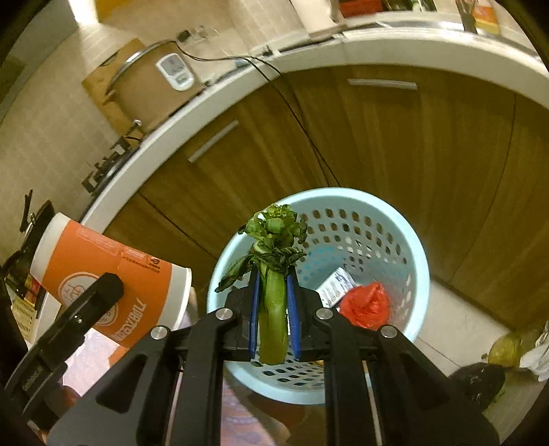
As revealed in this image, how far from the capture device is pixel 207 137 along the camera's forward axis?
1.376ft

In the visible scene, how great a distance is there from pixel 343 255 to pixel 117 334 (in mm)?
358

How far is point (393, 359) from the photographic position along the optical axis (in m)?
0.05

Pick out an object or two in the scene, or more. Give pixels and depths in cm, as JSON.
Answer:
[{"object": "red crumpled bag", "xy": [365, 304], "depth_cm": 29.4}, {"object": "basket", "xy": [395, 240], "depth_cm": 22.1}, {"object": "white wrapper", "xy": [336, 283], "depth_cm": 37.8}, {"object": "green leafy vegetable stalk", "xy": [273, 295], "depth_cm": 10.3}]

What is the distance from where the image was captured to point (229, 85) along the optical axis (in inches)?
14.89

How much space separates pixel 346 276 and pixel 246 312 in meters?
0.33

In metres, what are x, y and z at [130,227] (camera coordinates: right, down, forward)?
(-0.321, 0.009, 0.394)

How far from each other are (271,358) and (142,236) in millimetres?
448

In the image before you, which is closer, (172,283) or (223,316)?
(223,316)

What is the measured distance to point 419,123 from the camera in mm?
283

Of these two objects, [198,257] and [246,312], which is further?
[198,257]

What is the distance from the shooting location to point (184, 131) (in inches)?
14.76

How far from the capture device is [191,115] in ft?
1.20

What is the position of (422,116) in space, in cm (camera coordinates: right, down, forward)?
(26.1, -18.7, 26.6)

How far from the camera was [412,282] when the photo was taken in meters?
0.17

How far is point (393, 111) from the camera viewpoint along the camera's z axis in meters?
0.31

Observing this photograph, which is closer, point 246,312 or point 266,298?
point 246,312

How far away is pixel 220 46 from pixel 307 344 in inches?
45.80
